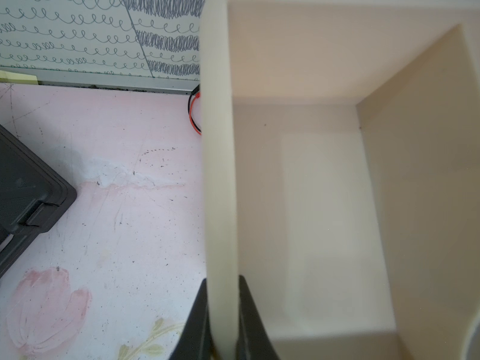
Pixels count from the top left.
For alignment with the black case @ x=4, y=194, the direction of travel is left.
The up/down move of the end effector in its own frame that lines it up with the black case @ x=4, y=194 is 1.8 inches down.
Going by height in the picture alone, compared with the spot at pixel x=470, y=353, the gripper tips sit higher.
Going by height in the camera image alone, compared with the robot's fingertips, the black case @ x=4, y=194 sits higher.
